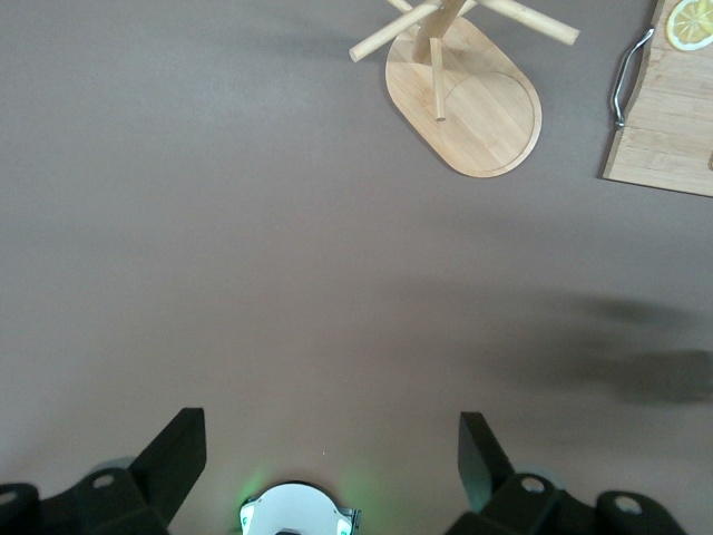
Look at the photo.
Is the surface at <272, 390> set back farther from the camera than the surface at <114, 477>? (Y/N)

Y.

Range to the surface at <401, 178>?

It's 572 millimetres away.

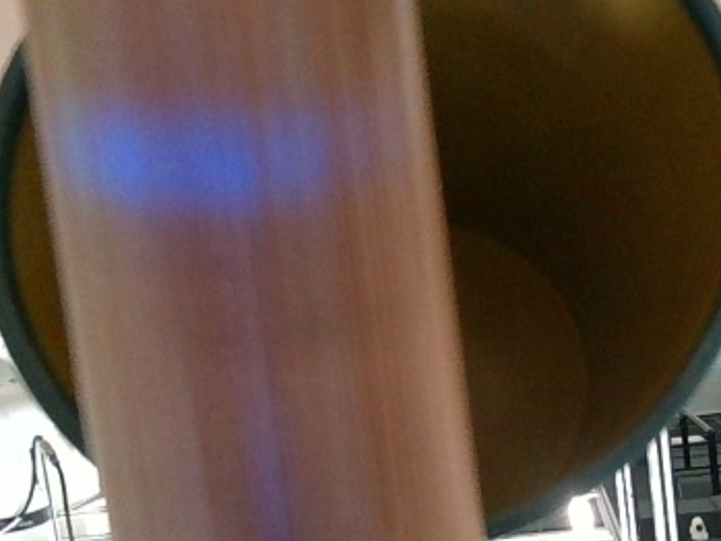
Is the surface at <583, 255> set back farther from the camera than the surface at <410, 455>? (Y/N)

Y.

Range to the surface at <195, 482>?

It's 75 millimetres away.

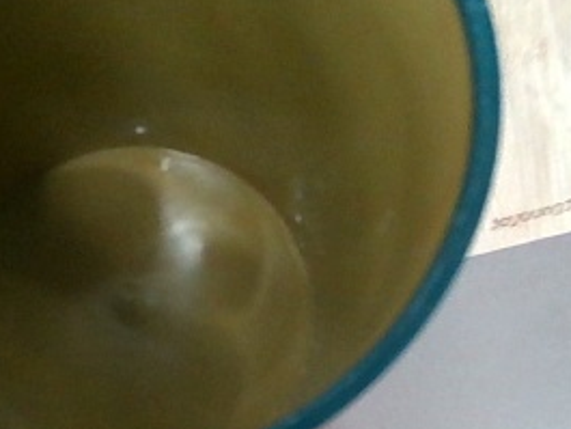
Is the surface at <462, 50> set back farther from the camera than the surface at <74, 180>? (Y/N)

N.

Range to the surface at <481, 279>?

It's 641 millimetres away.

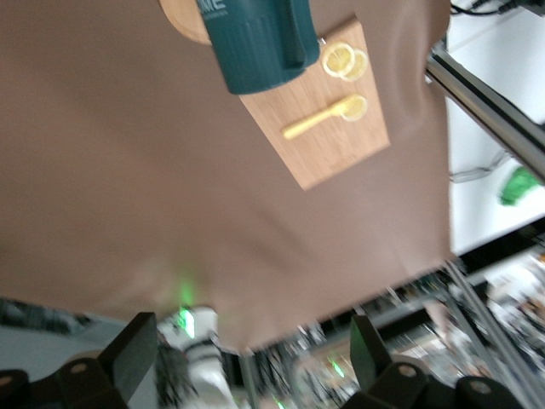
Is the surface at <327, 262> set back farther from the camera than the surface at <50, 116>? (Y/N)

Y.

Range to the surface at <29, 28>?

It's 438 millimetres away.

